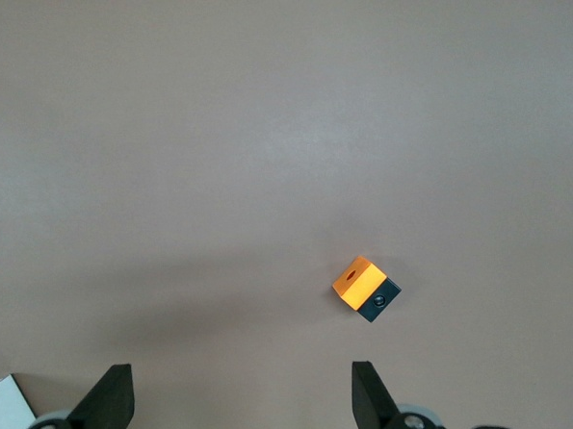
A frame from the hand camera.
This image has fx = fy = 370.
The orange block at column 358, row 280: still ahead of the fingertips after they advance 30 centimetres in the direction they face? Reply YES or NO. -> YES.
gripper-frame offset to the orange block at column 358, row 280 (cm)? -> Right 15.5 centimetres, down 6.1 centimetres, forward 40.1 centimetres.
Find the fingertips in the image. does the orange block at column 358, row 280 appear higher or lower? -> Higher.
